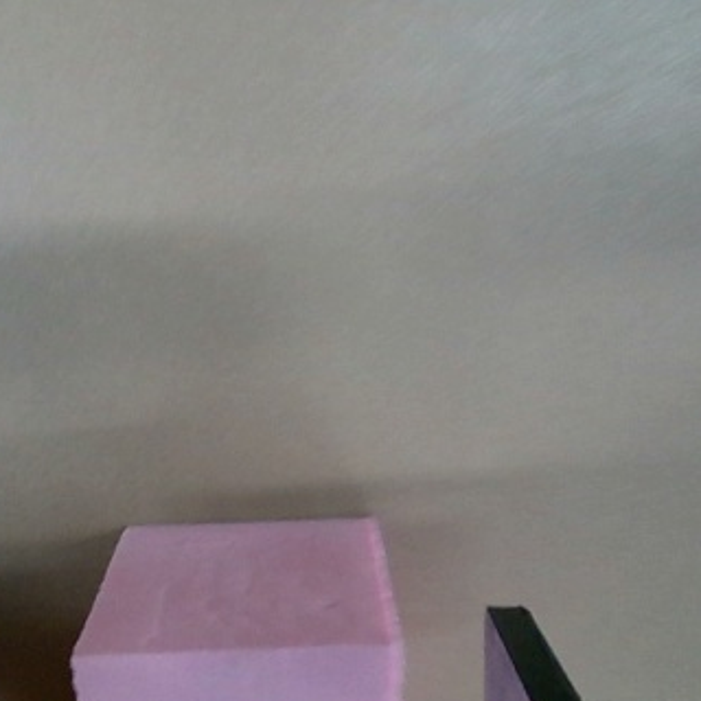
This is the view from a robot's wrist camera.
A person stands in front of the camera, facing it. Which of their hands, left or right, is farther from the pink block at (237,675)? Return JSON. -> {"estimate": "left"}
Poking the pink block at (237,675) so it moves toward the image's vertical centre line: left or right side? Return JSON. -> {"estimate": "left"}
